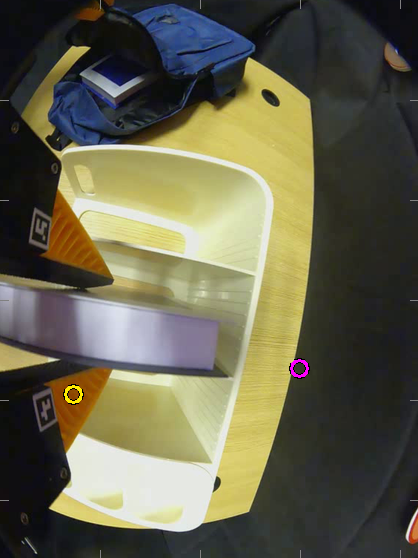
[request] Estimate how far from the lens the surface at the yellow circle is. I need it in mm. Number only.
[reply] 85
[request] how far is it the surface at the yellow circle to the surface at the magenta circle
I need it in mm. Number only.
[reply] 398
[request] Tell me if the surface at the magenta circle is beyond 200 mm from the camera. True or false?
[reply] True.
